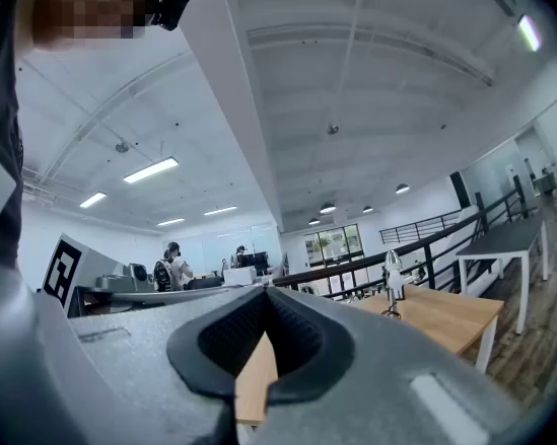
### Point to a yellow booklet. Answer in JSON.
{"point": null}

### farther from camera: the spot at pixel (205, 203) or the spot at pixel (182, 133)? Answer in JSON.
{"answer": "spot at pixel (205, 203)"}

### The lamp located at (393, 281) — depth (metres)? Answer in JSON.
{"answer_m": 0.44}

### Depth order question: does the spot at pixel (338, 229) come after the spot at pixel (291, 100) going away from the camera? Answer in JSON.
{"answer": true}

